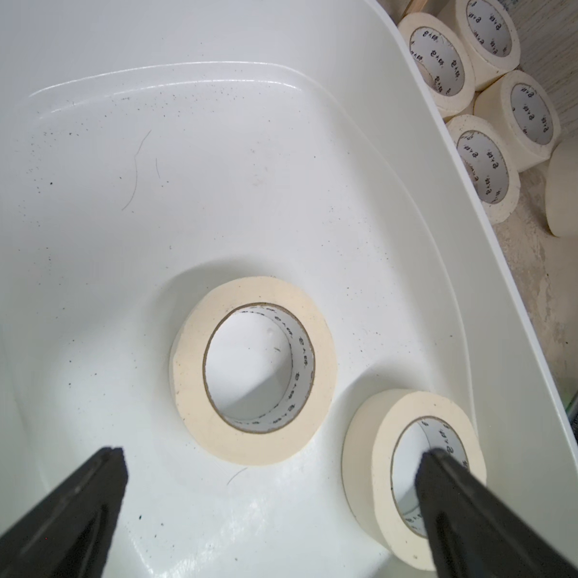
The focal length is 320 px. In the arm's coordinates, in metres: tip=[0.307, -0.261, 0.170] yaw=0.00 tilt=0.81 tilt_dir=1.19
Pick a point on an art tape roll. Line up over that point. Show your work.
Art tape roll: at (262, 440)
Going straight down, the gripper lands at: (211, 420)
Offset right in the image ≈ 0.032 m
Offset up in the image ≈ -0.012 m
Image right, in the arm's axes = (cos(yaw), sin(yaw)) = (cos(0.00), sin(0.00)) = (1.000, 0.000)
Image up, in the arm's axes = (-sin(yaw), cos(yaw)) = (0.000, 1.000)
Move = offset right · image right + offset up · image up = 0.032 · (1.000, 0.000) + (-0.012) · (0.000, 1.000) = (0.032, -0.012) m
New position = tip + move = (0.307, -0.261) + (0.032, -0.012) = (0.339, -0.273) m
Length of the move = √(0.032² + (-0.012)²) = 0.034 m
Lined up before moving (within 0.02 m)? 0.034 ≥ 0.02, so no
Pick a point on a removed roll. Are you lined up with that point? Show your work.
Removed roll: at (493, 175)
Going straight down, the gripper lands at: (211, 420)
Offset right in the image ≈ 0.322 m
Offset up in the image ≈ 0.238 m
Image right, in the arm's axes = (cos(yaw), sin(yaw)) = (cos(0.00), sin(0.00)) = (1.000, 0.000)
Image up, in the arm's axes = (-sin(yaw), cos(yaw)) = (0.000, 1.000)
Move = offset right · image right + offset up · image up = 0.322 · (1.000, 0.000) + 0.238 · (0.000, 1.000) = (0.322, 0.238) m
New position = tip + move = (0.307, -0.261) + (0.322, 0.238) = (0.629, -0.023) m
Length of the move = √(0.322² + 0.238²) = 0.400 m
Lined up (within 0.02 m)? 0.400 ≥ 0.02, so no
